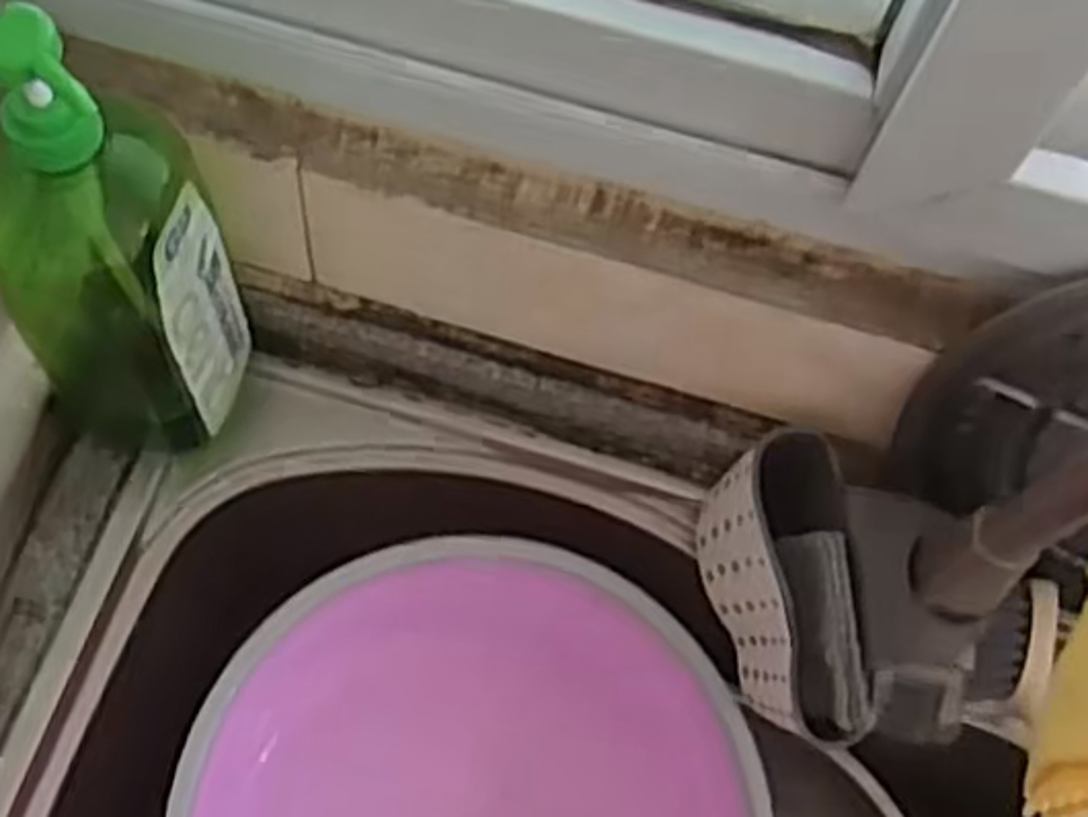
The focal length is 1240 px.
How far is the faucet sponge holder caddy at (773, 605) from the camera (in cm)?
62.1
